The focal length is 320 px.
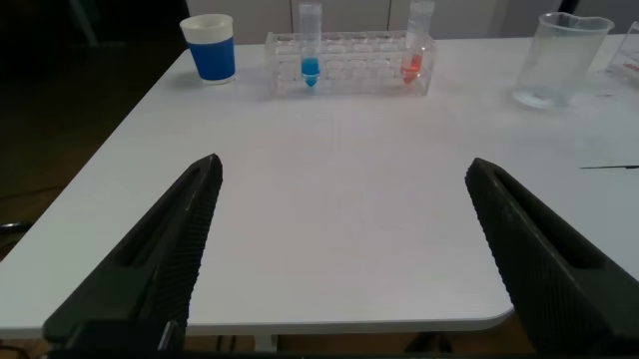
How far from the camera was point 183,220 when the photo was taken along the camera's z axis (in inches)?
3.38

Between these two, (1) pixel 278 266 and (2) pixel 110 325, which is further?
(1) pixel 278 266

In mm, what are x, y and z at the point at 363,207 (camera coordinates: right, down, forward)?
(48, 28, 311)

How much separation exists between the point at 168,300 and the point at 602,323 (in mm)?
89

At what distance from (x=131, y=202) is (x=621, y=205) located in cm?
47.7

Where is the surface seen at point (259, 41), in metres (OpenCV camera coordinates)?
(-0.222, -0.560, 1.311)

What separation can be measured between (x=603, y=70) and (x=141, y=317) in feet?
2.378

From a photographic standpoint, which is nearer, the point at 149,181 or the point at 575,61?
the point at 149,181

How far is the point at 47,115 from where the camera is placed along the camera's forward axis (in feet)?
6.674

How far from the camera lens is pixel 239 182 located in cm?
34.3

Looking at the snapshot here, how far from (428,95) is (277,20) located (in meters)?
1.004

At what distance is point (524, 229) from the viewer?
84mm

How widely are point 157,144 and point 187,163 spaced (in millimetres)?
64

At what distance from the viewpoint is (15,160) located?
5.522 ft

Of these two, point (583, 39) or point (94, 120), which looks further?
point (94, 120)

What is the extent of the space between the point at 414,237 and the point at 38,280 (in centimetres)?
31.2

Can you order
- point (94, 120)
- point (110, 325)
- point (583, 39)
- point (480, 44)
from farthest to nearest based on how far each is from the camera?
point (94, 120)
point (480, 44)
point (583, 39)
point (110, 325)

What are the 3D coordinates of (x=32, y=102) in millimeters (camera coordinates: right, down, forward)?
(-1907, -519, 2167)

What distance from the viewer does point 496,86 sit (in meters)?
0.498

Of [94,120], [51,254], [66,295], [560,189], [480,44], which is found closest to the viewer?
[66,295]

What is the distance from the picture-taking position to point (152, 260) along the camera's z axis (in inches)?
2.89

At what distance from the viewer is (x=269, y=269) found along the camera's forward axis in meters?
0.261

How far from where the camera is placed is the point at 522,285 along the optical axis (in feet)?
0.277
